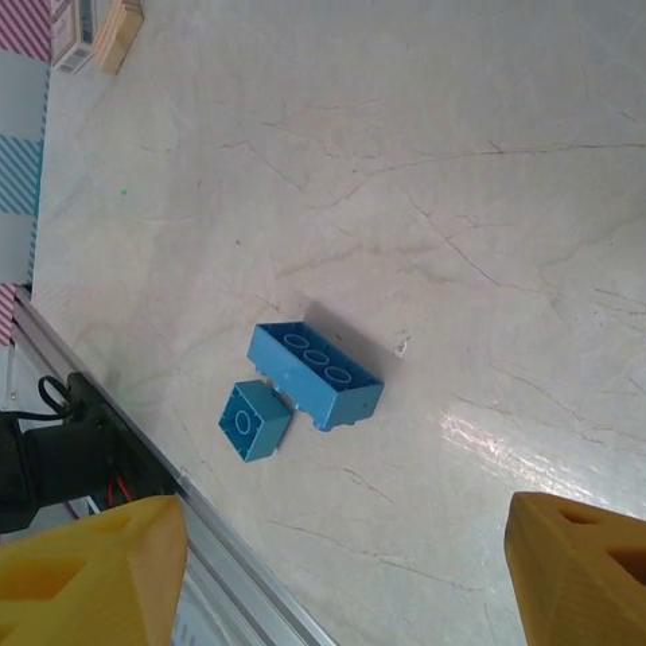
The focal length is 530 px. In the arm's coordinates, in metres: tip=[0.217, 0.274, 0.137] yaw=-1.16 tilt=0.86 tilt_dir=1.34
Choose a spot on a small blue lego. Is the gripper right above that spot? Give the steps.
Small blue lego: at (325, 384)
Where the gripper would land: (588, 426)
Gap right in the picture ≈ -0.100 m
Gap up in the picture ≈ 0.012 m
Picture right, in the arm's axes = (cos(yaw), sin(yaw)) = (cos(-1.16), sin(-1.16)) = (0.399, -0.917)
Picture up, in the arm's axes = (-sin(yaw), cos(yaw)) = (0.917, 0.399)
Move = gap right × picture right + gap up × picture up = -0.100 × (0.399, -0.917) + 0.012 × (0.917, 0.399) = (-0.029, 0.096) m
New position = tip + move = (0.217, 0.274) + (-0.029, 0.096) = (0.188, 0.370) m
Distance to move = √((-0.029)² + 0.096²) = 0.100 m
Lined up (within 0.02 m)? 0.100 ≥ 0.02, so no
